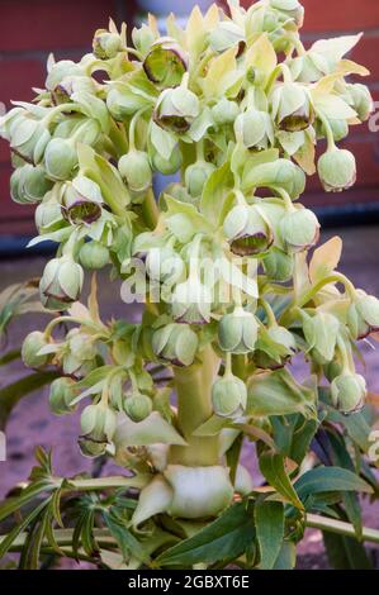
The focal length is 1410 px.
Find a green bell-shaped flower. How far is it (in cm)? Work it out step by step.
Position in the image: (276, 177)
Endpoints: (244, 175), (304, 179)
Size in the image = √((304 − 244)² + (179 − 175)²) = 60 px
Physical size ≈ 2.5 cm
Distance from the camera = focal length × physical size / size in the image = 1410 × 2.5 / 60 = 58.8 cm
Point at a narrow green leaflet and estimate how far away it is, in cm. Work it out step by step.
Position in the image: (214, 541)
Endpoints: (162, 566), (252, 522)
Size in the image = √((252 − 162)² + (566 − 522)²) = 100 px
Physical size ≈ 4.4 cm
Distance from the camera = focal length × physical size / size in the image = 1410 × 4.4 / 100 = 62.0 cm
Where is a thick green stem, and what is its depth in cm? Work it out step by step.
Position in the image: (195, 410)
Endpoints: (193, 465), (207, 346)
Size in the image = √((207 − 193)² + (465 − 346)²) = 120 px
Physical size ≈ 5.6 cm
Distance from the camera = focal length × physical size / size in the image = 1410 × 5.6 / 120 = 65.8 cm
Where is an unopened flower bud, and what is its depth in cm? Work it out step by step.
Position in the image: (61, 282)
Endpoints: (51, 309), (70, 257)
Size in the image = √((70 − 51)² + (309 − 257)²) = 55 px
Physical size ≈ 2.2 cm
Distance from the camera = focal length × physical size / size in the image = 1410 × 2.2 / 55 = 56.4 cm
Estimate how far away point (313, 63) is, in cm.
59.0
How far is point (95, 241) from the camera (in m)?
0.576
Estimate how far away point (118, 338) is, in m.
0.637
